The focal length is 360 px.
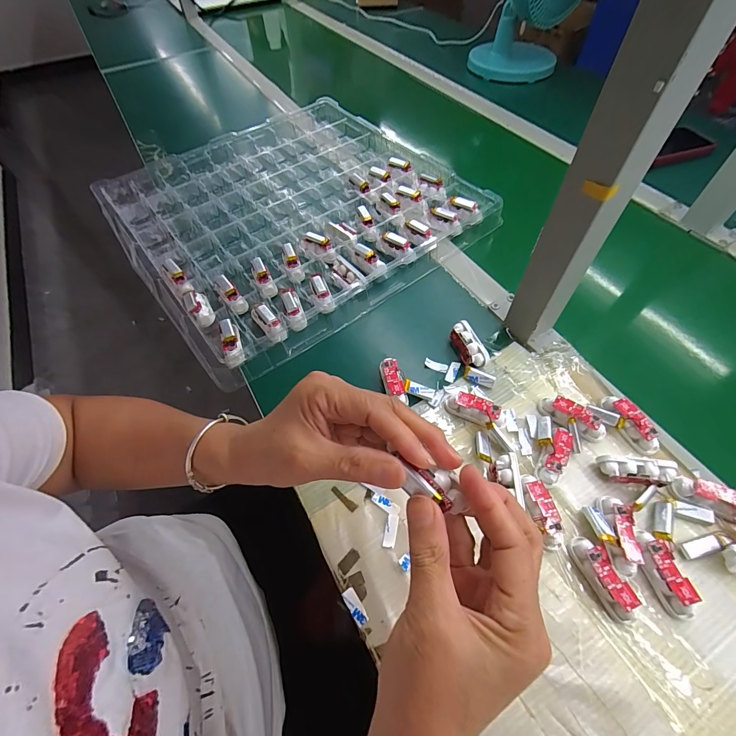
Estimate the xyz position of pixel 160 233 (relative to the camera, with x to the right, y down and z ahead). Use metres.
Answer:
(-0.311, -0.202, 0.536)

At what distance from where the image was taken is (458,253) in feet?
1.656

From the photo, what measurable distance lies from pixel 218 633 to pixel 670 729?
34.7 centimetres

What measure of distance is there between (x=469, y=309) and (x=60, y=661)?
45.7 cm

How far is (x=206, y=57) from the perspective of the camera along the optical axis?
39.14 inches

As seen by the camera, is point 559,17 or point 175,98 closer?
point 559,17

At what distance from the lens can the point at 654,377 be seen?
26.37 inches

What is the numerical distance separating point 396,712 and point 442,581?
5.8 cm

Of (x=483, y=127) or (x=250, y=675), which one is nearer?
(x=250, y=675)

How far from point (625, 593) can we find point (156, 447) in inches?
14.77

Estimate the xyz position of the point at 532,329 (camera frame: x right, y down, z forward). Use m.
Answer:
(0.184, -0.043, 0.400)

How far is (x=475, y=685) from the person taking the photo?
0.525 ft

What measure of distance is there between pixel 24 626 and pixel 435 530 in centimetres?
22.6

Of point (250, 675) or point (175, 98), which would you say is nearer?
point (250, 675)

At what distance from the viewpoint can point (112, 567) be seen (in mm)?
250

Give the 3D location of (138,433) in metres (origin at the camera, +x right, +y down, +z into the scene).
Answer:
(-0.182, 0.052, 0.284)

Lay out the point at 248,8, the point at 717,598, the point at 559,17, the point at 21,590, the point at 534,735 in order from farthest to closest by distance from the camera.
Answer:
the point at 248,8, the point at 559,17, the point at 717,598, the point at 534,735, the point at 21,590

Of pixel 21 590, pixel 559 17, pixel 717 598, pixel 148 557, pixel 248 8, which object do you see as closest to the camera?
pixel 21 590

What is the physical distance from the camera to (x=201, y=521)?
43.2 centimetres

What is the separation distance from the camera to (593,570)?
0.287 metres

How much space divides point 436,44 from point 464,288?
939 mm

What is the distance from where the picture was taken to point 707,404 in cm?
58.1

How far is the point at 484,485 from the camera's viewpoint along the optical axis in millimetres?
193
